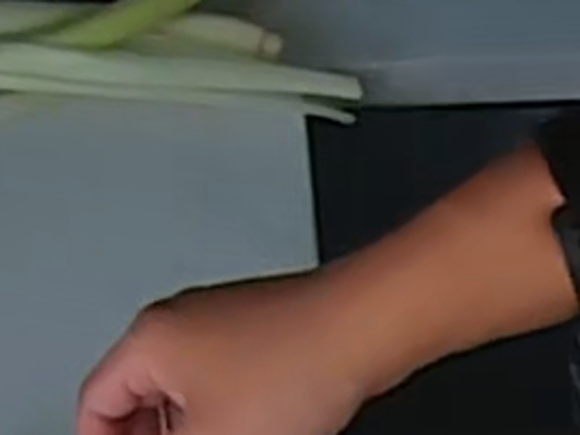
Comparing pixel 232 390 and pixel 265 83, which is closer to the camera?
pixel 232 390

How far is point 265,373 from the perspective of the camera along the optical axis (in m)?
0.466

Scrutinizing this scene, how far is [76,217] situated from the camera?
67.4cm

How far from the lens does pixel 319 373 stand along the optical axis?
1.530 ft

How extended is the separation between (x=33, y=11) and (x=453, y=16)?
226mm

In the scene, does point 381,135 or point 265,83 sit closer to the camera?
point 265,83

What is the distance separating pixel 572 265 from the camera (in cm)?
45.5

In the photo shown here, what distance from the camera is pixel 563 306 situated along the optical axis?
1.527 feet

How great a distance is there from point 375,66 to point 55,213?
0.190 metres

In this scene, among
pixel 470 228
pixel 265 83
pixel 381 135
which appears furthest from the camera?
pixel 381 135

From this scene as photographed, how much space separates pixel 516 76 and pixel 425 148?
0.223 ft

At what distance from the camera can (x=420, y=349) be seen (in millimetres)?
465

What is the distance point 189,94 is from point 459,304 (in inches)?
10.76

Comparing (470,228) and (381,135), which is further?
(381,135)

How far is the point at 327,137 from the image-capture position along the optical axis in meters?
0.781

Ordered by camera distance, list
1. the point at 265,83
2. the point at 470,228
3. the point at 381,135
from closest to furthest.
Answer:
the point at 470,228 → the point at 265,83 → the point at 381,135

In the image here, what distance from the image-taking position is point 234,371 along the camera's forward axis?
0.468m

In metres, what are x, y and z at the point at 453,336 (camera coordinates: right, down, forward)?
(0.053, 0.039, 0.466)

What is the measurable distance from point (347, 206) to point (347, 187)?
0.51 inches

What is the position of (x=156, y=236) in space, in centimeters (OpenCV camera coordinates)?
(-6.4, 1.0, 67.3)

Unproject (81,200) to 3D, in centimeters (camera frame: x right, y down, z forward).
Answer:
(-10.2, -0.8, 67.8)

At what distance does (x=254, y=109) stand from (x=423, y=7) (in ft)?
0.406

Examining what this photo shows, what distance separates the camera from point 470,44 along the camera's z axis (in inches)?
29.63
